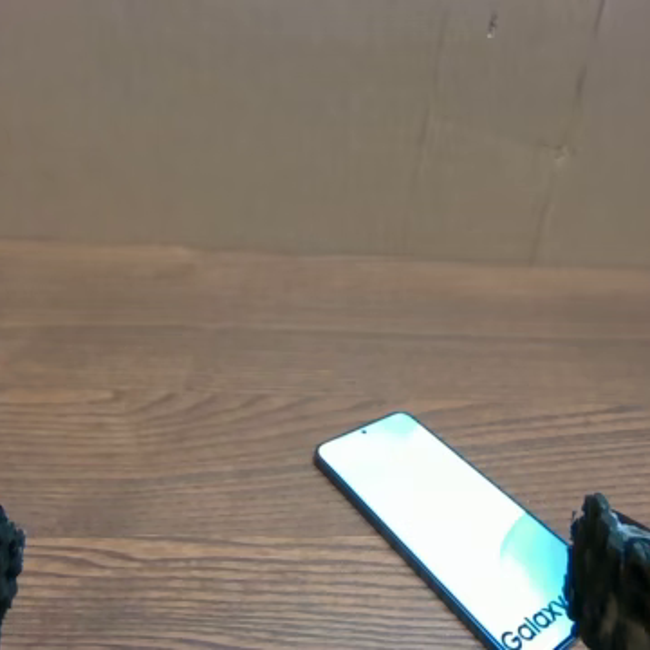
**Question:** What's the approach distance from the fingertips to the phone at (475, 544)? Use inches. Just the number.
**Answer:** 5.9

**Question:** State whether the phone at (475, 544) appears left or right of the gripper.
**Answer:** right

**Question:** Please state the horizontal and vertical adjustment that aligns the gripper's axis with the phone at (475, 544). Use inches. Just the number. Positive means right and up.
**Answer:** [3.6, -6.3]

